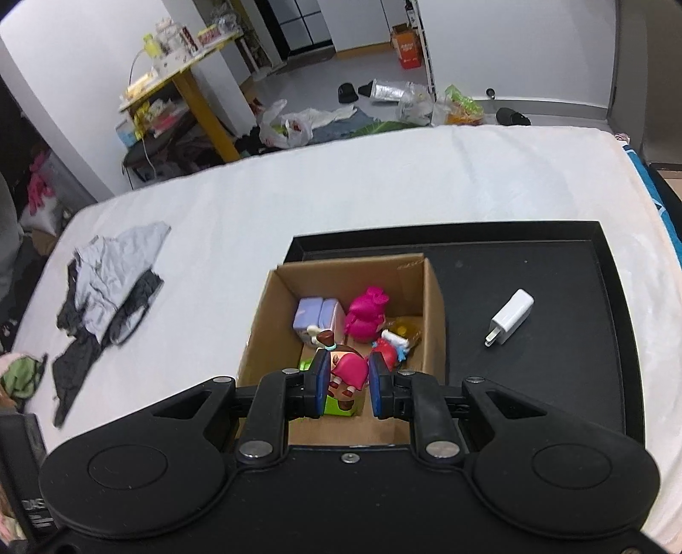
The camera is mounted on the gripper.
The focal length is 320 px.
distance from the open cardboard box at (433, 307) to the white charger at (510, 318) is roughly 89 mm
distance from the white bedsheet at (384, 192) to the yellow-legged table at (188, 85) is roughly 1005 mm
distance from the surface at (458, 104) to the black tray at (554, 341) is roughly 1195 mm
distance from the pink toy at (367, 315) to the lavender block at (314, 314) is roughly 57 mm
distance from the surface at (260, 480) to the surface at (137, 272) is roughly 642 mm
